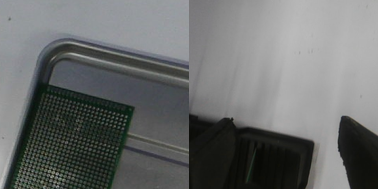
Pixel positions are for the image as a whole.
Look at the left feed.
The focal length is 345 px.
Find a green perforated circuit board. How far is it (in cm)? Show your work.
Position in the image: (71, 157)
Edges: (19, 141), (115, 171)
Size in the image = √((115 - 19)² + (171 - 141)²) = 101 px
Physical size ≈ 6.3 cm
Distance = focal length × physical size / size in the image = 345 × 6.3 / 101 = 21.5 cm
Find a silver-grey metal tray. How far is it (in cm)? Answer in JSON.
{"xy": [158, 69], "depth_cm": 21.4}
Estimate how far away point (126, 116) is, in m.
0.215
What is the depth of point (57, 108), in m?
0.222
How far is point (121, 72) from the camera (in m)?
0.220
